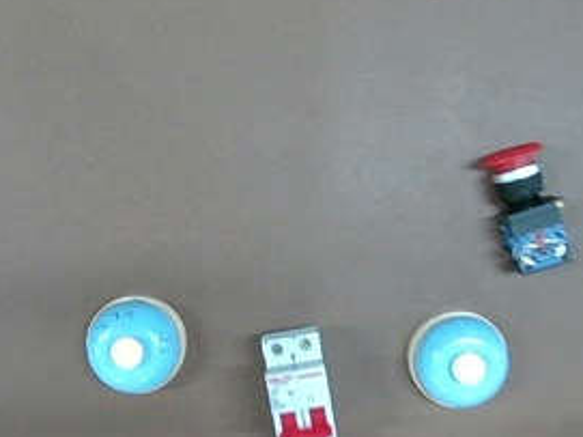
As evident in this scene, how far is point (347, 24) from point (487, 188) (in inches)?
5.43

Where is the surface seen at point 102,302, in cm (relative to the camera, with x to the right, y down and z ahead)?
(-12.5, 5.6, 54.8)

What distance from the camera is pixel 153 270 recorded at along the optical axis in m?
0.548

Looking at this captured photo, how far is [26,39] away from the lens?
547 millimetres

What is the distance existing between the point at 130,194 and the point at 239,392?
0.488 ft

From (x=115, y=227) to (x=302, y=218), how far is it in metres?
0.122

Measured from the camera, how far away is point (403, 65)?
1.792ft

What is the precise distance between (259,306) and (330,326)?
4.9 centimetres

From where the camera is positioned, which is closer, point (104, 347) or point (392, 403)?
point (104, 347)

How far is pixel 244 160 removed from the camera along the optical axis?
547mm

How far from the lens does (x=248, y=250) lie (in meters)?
0.548

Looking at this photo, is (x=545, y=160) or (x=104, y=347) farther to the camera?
(x=545, y=160)

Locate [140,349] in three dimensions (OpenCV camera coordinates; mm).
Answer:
(-93, 81, 508)

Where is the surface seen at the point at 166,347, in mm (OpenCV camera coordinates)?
(-78, 81, 516)

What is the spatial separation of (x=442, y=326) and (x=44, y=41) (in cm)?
31.2

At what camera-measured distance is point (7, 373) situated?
0.549 m

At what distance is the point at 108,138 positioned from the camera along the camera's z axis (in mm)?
547

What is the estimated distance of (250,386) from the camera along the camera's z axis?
0.548 m

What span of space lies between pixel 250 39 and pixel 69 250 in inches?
7.07

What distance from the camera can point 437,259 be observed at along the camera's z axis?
0.548m
